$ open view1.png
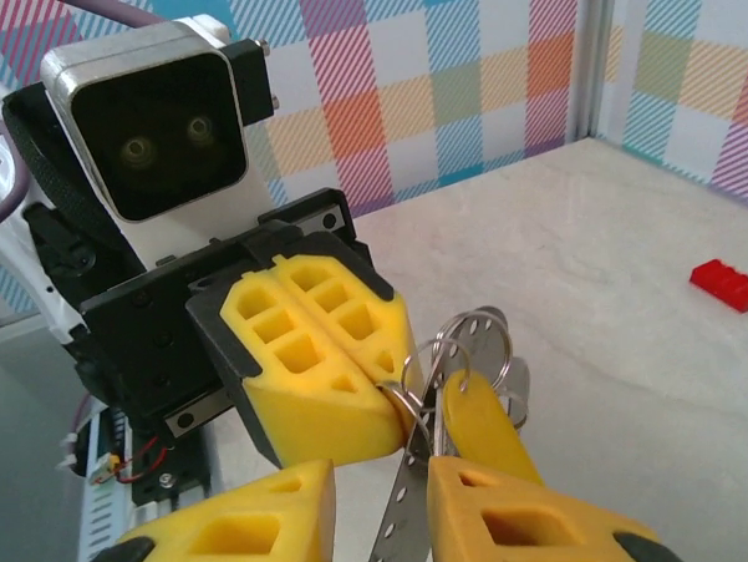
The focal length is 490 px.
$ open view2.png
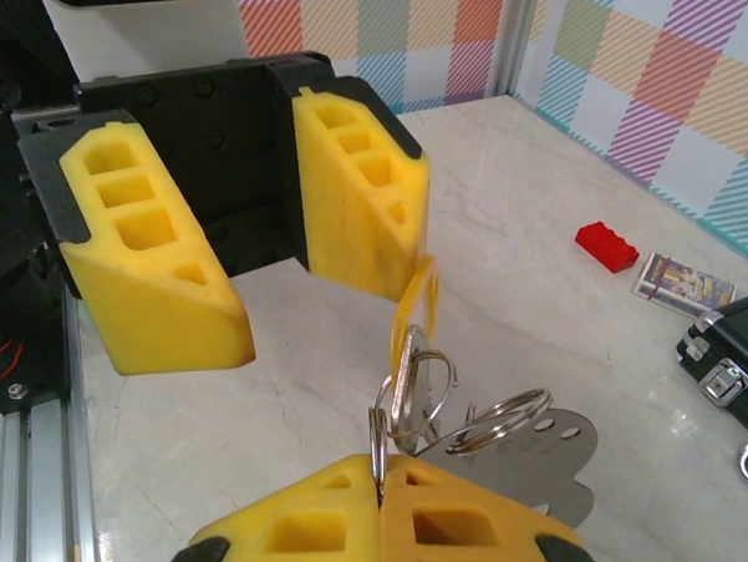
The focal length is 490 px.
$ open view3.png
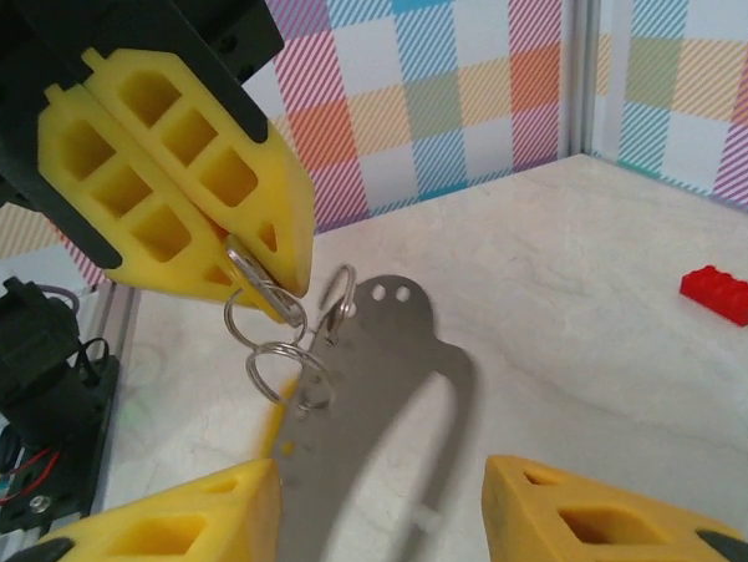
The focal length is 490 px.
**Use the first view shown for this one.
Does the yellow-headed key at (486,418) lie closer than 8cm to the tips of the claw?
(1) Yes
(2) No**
(1) Yes

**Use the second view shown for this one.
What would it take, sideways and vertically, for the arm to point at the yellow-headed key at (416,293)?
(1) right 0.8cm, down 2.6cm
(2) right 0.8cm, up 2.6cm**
(2) right 0.8cm, up 2.6cm

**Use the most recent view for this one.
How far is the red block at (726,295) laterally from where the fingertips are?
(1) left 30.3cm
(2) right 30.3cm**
(2) right 30.3cm

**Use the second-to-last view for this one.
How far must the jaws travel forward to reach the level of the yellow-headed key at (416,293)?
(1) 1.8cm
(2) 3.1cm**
(2) 3.1cm

